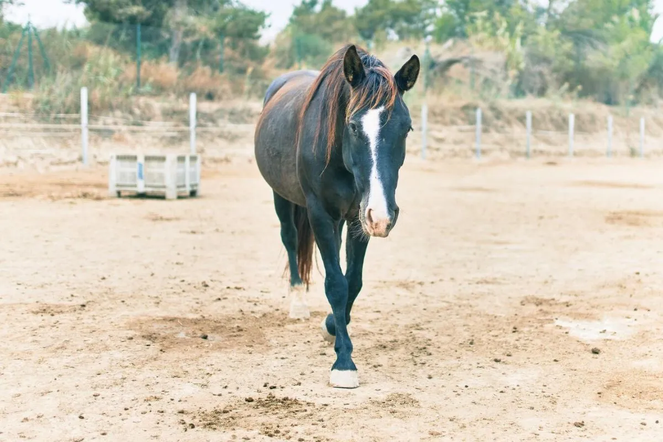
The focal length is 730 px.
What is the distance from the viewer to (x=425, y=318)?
5492 mm

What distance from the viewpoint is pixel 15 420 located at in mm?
3340

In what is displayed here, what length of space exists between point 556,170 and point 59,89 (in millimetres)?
14748

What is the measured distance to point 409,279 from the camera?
6867 millimetres

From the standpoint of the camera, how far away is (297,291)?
5.60 m

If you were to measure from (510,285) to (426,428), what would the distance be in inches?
139

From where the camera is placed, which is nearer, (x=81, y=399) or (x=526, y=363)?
(x=81, y=399)

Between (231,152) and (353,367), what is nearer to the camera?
(353,367)

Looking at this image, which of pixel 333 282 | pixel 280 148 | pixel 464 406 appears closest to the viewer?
pixel 464 406

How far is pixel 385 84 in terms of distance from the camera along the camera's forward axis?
12.6 feet

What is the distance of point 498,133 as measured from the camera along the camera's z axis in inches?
1218

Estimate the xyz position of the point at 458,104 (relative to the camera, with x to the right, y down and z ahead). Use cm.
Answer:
(539, -497, 3116)

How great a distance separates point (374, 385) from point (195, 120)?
19318 mm

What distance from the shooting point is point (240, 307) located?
5.76 metres

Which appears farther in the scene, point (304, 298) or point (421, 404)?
point (304, 298)

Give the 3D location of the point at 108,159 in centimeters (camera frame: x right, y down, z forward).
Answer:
(-584, -161, 1922)

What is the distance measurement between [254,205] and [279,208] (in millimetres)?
6585

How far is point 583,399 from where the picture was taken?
3.74 meters

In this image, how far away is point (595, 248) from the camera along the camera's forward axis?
8445 mm

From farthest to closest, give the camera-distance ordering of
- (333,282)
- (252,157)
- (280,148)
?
1. (252,157)
2. (280,148)
3. (333,282)

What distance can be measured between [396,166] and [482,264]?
4026 mm

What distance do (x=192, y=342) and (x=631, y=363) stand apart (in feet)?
8.91

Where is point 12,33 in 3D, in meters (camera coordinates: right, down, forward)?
(-9.64, -5.65, 22.14)
